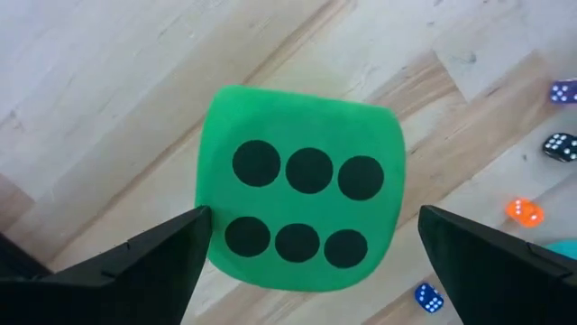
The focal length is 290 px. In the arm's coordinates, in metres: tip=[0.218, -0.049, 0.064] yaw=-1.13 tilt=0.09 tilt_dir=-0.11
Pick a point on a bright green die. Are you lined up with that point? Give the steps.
Bright green die: at (302, 190)
Spot straight below the gripper: (318, 215)
Gap right in the image ≈ -0.007 m
Gap up in the image ≈ 0.012 m
Image right, in the arm's axes = (cos(yaw), sin(yaw)) = (cos(-1.13), sin(-1.13)) = (0.427, -0.904)
Image up, in the arm's axes = (-sin(yaw), cos(yaw)) = (0.904, 0.427)
Move = gap right × image right + gap up × image up = -0.007 × (0.427, -0.904) + 0.012 × (0.904, 0.427) = (0.008, 0.011) m
Goal = tip + move = (0.218, -0.049) + (0.008, 0.011) = (0.226, -0.038) m
Length of the move = √(0.008² + 0.011²) = 0.014 m
Lined up (within 0.02 m)? 0.014 < 0.02, so yes
